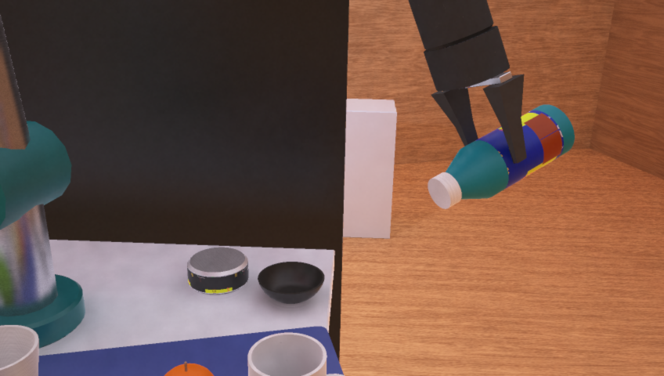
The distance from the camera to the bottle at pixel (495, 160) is 54 centimetres.
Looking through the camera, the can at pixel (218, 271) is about 84 centimetres away.
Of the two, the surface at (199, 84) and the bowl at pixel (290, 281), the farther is the surface at (199, 84).
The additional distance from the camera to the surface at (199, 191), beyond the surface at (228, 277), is 28 centimetres.
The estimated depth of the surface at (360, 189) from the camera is 260 centimetres.
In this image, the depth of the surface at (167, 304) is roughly 82 centimetres.
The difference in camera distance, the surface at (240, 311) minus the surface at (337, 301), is -38 centimetres.
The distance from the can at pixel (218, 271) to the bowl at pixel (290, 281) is 10 centimetres.
